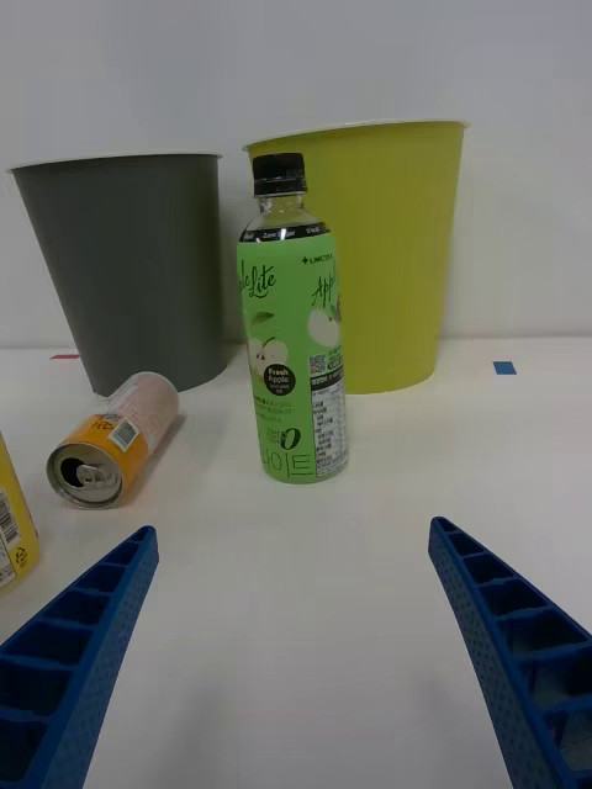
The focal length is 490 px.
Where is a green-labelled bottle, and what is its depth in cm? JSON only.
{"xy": [290, 334], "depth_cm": 29.0}
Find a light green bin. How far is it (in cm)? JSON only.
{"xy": [371, 253], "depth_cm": 40.7}
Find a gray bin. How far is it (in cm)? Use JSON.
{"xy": [142, 266], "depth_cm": 44.7}
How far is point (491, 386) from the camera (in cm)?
46.1
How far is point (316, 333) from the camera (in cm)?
29.3
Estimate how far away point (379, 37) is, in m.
0.487
